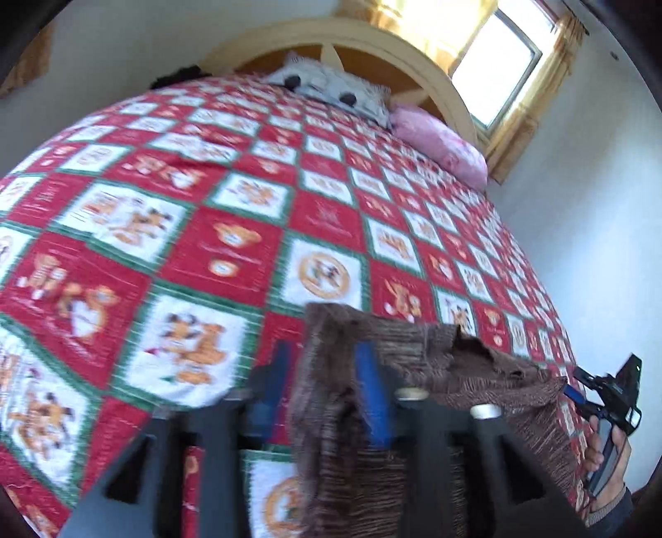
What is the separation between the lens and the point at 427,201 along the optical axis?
0.535m

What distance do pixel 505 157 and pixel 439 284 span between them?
166.3 centimetres

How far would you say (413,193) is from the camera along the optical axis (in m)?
0.530

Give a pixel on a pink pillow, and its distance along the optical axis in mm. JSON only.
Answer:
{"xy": [439, 141], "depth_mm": 967}

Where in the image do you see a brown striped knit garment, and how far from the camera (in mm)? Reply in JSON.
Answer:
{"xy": [476, 373], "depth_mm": 232}

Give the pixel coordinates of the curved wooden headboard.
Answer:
[414, 54]

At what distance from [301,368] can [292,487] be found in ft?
0.265

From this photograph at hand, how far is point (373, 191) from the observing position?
438 millimetres

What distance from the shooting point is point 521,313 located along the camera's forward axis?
0.410m

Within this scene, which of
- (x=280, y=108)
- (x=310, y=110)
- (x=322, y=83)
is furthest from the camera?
(x=322, y=83)

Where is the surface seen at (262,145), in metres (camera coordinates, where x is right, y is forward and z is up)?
(-0.106, 0.390, 0.240)

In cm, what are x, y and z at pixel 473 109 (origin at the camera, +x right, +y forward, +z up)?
(101.4, 118.2, 115.9)

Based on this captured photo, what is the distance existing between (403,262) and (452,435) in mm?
257

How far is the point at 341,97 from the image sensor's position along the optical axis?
0.918 metres

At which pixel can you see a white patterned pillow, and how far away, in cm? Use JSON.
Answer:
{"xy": [331, 83], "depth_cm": 89.0}

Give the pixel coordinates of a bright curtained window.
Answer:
(497, 62)

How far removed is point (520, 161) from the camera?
51.28 inches

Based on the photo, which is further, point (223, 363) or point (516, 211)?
point (516, 211)

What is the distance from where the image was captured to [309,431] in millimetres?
135

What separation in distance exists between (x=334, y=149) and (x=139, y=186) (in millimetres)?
416

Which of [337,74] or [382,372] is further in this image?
[337,74]

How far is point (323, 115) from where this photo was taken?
710mm
